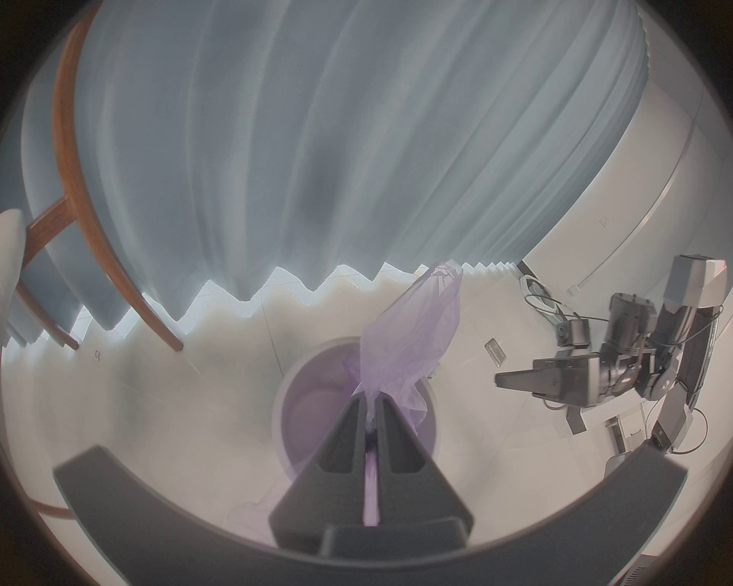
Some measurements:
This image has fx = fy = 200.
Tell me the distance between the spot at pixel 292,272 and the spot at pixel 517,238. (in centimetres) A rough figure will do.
About 135 cm apart.
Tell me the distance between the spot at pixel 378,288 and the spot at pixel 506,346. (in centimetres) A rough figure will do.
About 71 cm apart.
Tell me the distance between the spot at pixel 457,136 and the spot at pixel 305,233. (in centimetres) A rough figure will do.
About 42 cm apart.
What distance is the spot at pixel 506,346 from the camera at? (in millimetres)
I'd estimate 823 mm.
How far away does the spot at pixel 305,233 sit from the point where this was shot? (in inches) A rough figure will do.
18 in, roughly.
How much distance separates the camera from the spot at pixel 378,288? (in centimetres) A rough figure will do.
Roughly 72 cm.
